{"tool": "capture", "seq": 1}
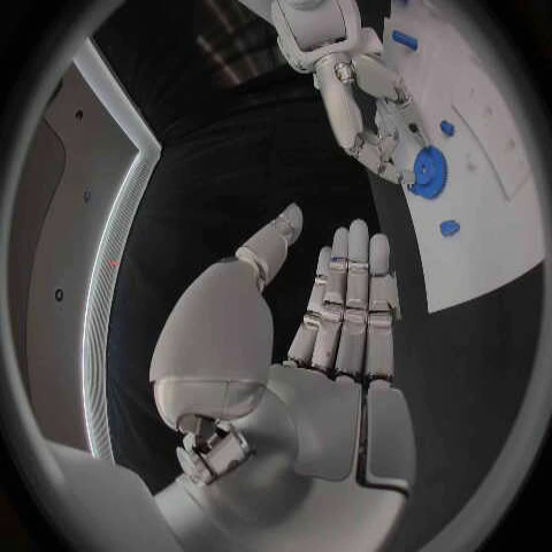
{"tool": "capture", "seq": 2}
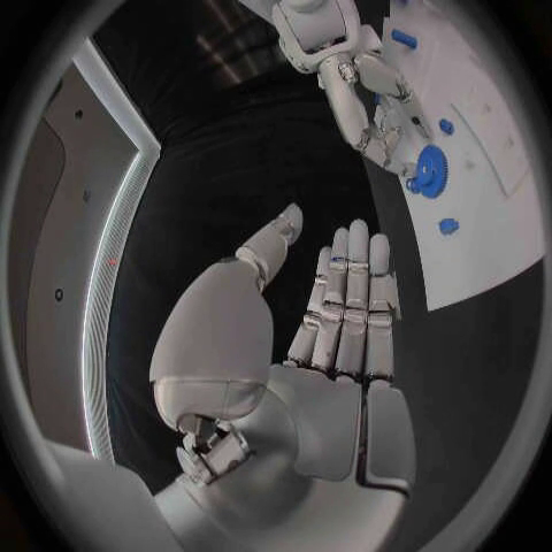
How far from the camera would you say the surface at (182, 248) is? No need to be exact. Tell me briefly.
Close to 80 cm.

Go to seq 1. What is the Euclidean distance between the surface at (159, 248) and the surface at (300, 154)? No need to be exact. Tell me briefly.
About 102 cm apart.

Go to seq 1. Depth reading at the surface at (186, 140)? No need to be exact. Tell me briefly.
Around 121 cm.

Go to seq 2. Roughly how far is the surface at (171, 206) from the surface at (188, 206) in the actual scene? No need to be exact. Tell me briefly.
19 cm

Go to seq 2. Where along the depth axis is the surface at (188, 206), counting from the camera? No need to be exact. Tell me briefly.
About 89 cm from the camera.

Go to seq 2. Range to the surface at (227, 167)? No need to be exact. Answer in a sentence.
Its depth is about 92 cm.

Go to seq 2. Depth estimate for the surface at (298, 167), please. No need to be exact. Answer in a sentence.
It's about 79 cm away.

